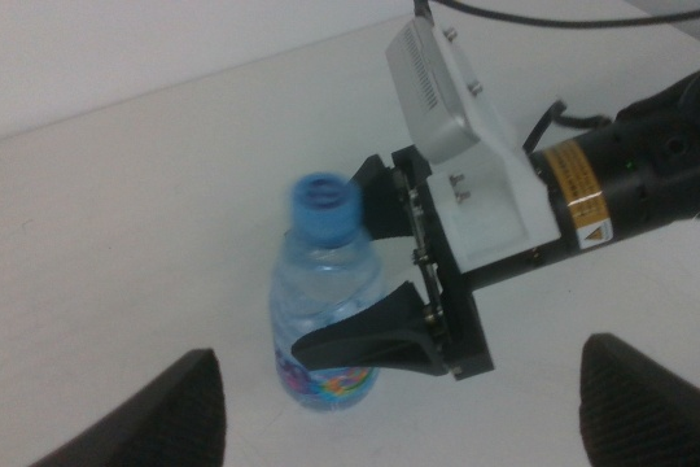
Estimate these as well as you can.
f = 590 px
Query: Does the bottle lie closer than 8 cm to the tips of the claw?
Result: No.
